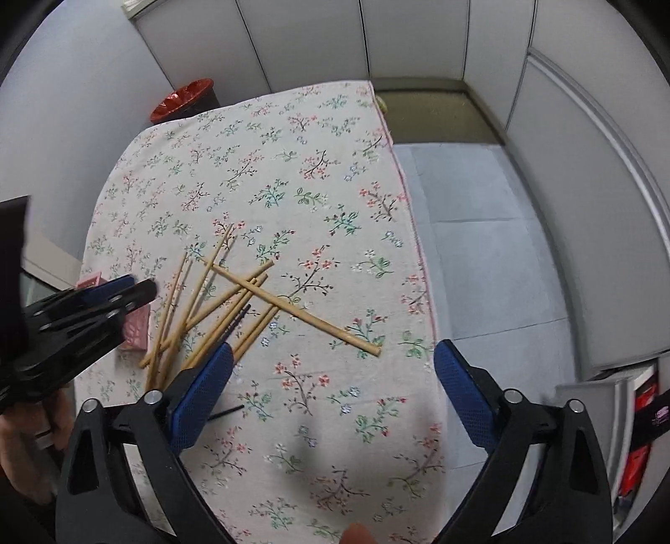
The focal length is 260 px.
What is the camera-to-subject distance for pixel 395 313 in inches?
9.22

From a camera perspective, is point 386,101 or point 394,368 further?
point 386,101

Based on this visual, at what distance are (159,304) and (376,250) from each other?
29.0 centimetres

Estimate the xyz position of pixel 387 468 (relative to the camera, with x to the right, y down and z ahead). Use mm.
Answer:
(47, 173, 177)

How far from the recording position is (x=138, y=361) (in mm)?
262

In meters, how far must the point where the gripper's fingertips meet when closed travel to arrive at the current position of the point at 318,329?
0.116

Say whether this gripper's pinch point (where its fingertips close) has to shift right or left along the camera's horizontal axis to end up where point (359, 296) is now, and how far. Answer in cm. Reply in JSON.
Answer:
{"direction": "right", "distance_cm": 2.2}

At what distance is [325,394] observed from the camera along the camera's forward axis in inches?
8.54

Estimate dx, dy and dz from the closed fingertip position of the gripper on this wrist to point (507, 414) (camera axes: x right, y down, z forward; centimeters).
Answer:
(5.5, 0.9, -6.9)

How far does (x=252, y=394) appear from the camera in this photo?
8.95 inches

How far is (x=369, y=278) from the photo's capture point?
0.828ft

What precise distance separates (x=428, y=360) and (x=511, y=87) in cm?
81.0

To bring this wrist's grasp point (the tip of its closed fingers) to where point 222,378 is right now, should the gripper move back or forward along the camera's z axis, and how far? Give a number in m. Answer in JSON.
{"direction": "back", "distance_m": 0.029}

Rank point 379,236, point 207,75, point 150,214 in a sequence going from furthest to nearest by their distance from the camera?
point 207,75
point 150,214
point 379,236

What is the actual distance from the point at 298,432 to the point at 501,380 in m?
0.473

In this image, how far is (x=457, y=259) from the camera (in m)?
0.566

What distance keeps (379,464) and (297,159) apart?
0.376 meters

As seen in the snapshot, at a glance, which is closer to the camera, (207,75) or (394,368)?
(394,368)

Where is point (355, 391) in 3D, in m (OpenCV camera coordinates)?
(0.018, 0.105, 0.214)

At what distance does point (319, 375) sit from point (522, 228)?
664 mm

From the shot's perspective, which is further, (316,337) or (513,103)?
(513,103)

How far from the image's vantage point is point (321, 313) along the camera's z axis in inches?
9.77

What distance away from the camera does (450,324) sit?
0.515m

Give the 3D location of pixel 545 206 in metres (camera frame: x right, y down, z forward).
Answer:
(0.568, -0.180, 0.506)

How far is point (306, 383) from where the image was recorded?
224mm

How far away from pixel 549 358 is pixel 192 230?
76.7 centimetres

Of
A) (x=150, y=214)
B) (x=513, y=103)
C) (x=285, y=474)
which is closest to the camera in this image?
(x=285, y=474)
